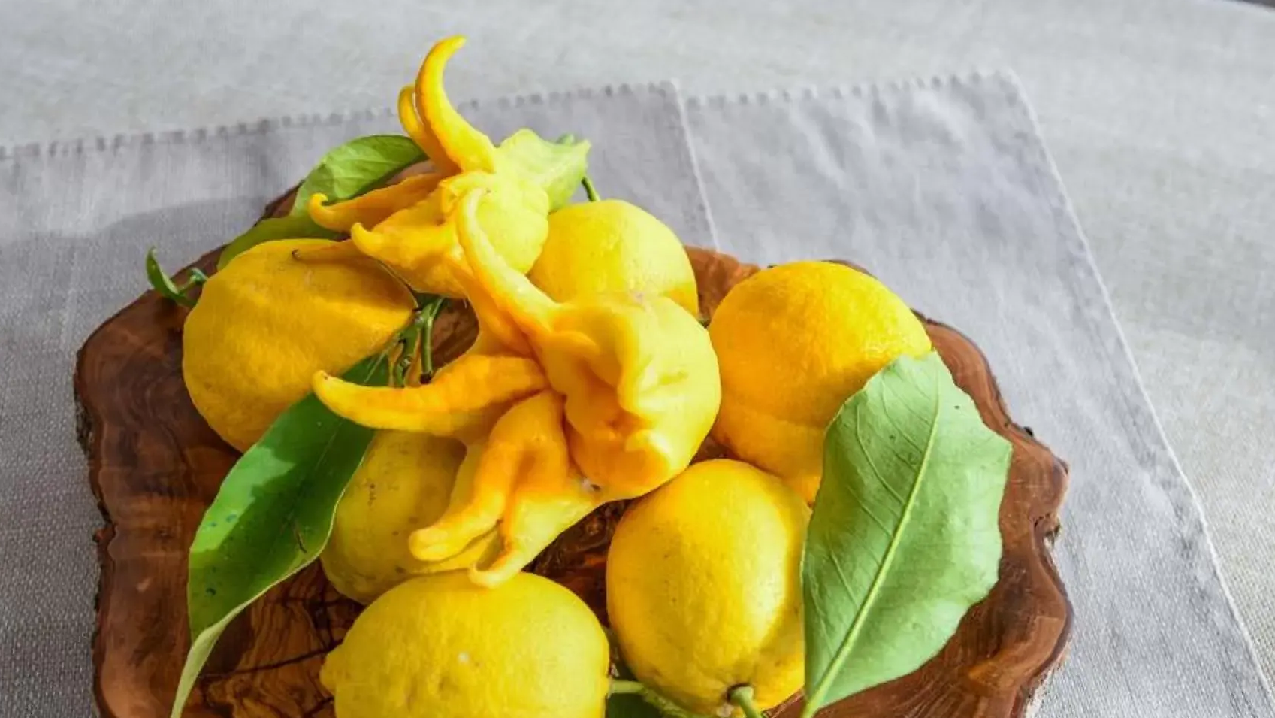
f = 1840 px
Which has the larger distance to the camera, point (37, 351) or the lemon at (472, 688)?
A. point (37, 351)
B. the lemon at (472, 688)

A.

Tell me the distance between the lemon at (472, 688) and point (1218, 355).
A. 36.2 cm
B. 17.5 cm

A.

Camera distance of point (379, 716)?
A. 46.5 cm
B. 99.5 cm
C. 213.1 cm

A.

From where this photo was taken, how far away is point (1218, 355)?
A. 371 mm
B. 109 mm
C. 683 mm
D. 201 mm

C.

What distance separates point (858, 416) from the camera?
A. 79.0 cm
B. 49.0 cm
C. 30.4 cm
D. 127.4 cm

B.

